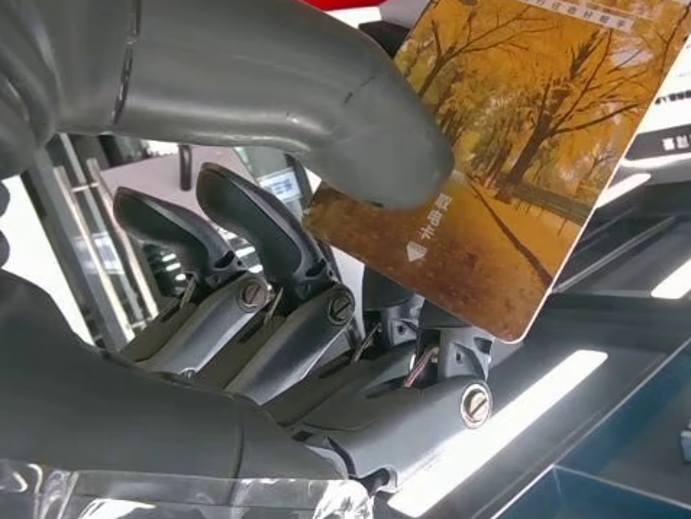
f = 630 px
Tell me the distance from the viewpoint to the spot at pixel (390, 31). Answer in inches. Approx. 48.6 in
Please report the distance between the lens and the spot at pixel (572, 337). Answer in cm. Approx. 370.2 cm
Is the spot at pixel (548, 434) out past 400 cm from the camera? Nope
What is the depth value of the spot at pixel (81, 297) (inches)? Approx. 120.1 in
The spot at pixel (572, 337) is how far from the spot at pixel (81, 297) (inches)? Approx. 106.4 in
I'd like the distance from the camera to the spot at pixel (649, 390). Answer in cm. Approx. 255.4 cm
